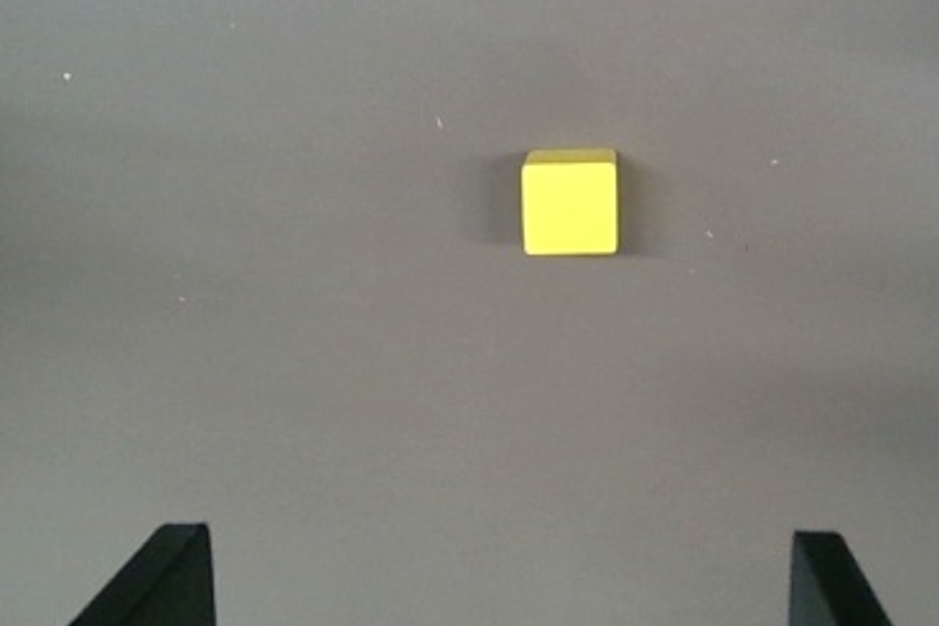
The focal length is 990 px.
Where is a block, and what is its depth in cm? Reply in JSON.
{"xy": [566, 187], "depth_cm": 52.5}
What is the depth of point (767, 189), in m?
0.563
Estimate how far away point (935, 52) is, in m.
0.540
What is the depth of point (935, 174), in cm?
55.5
